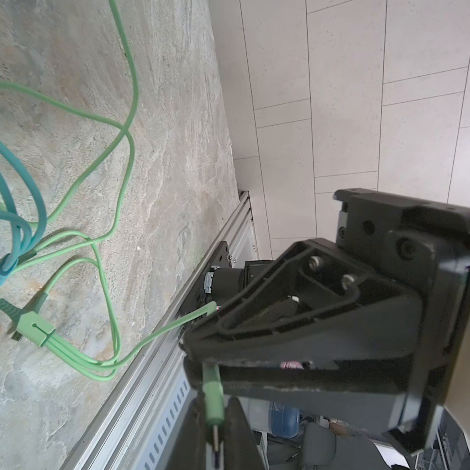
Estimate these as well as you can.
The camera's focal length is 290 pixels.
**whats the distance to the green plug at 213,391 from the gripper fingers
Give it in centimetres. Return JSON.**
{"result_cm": 0.9}

